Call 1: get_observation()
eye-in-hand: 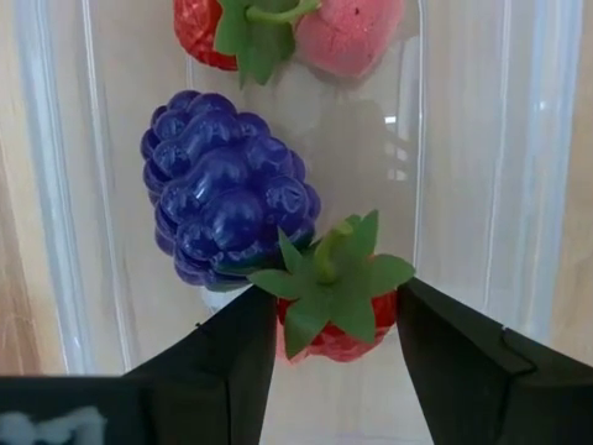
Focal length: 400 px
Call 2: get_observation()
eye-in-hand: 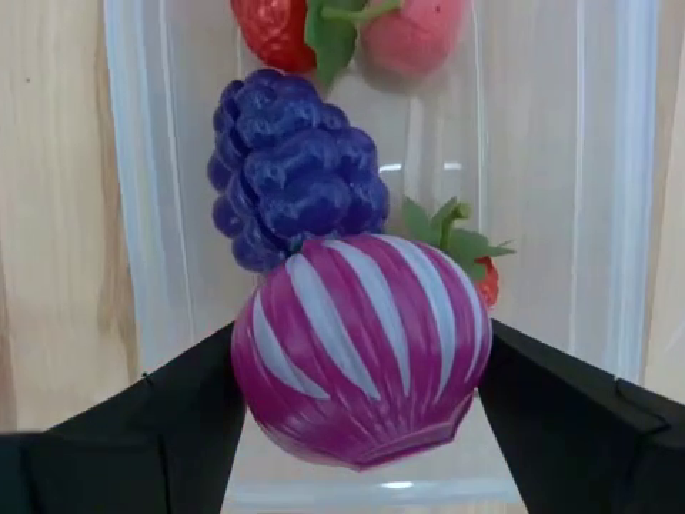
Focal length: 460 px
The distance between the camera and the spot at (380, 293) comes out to 7.6 centimeters.
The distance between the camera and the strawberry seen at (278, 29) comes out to 12.6 centimeters.
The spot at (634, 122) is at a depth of 16.2 centimeters.
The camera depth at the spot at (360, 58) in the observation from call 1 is 11.4 centimeters.
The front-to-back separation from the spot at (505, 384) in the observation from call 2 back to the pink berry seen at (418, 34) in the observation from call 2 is 3.8 centimeters.
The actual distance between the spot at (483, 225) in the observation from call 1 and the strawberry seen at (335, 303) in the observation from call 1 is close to 7.6 centimeters.
